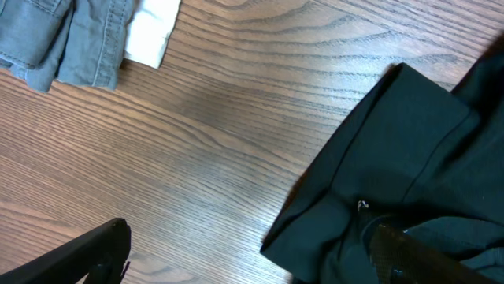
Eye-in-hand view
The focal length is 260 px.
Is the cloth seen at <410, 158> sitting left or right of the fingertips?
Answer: Right
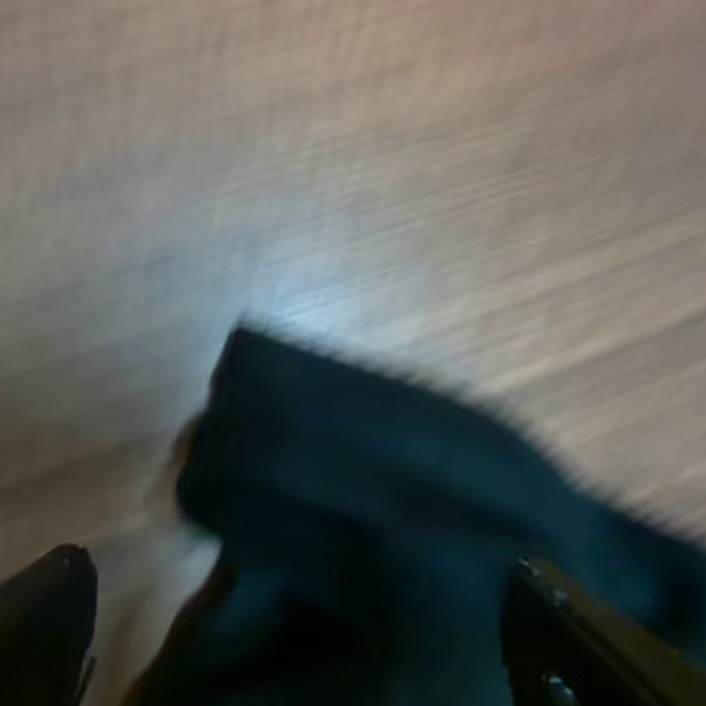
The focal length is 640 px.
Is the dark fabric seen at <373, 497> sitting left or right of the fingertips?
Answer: Right
